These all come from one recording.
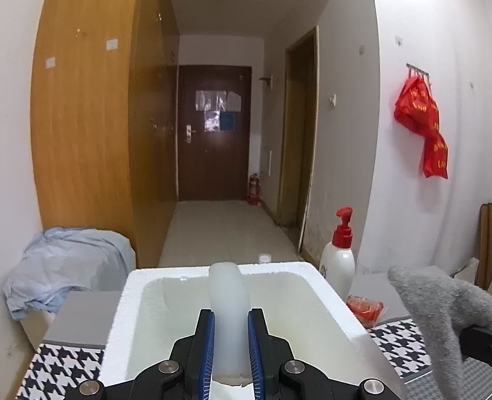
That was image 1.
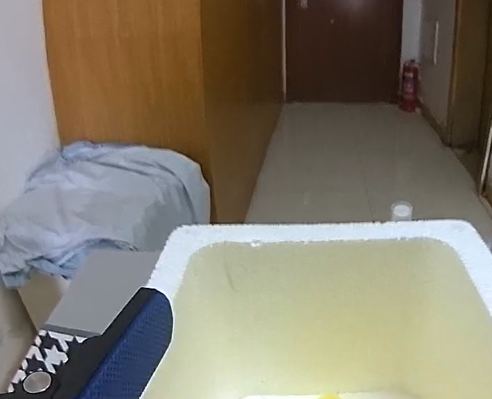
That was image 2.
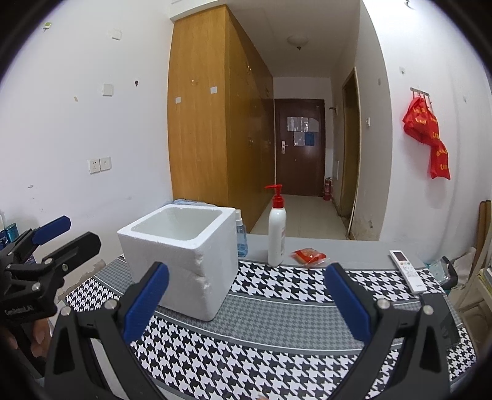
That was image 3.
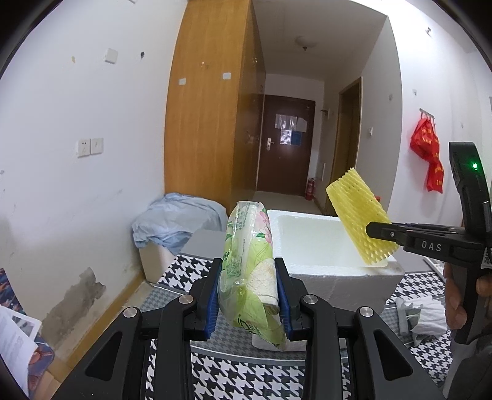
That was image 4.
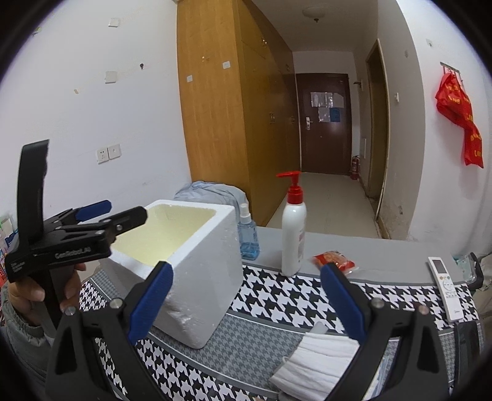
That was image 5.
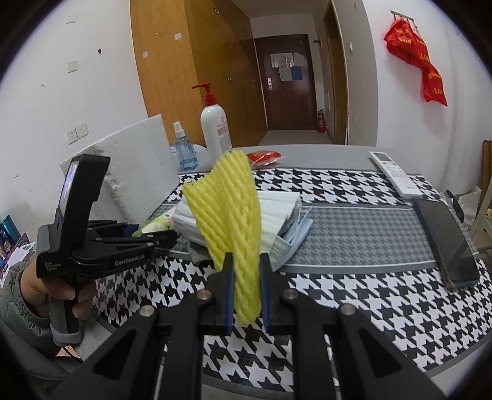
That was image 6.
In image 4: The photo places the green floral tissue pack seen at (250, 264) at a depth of 10 centimeters.
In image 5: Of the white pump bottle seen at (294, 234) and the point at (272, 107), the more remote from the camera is the point at (272, 107).
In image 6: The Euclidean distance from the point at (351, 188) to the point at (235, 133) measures 190 centimeters.
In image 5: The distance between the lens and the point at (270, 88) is 173 centimeters.
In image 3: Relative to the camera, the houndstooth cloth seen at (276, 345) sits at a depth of 24 centimeters.
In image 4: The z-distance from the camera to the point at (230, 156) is 134 centimeters.
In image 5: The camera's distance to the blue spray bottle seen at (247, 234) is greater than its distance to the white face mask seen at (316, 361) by 25 centimeters.
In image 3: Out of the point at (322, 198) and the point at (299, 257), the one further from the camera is the point at (322, 198).
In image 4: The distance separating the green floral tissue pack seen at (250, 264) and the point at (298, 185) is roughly 395 centimeters.
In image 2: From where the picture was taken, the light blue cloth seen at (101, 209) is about 114 centimeters away.
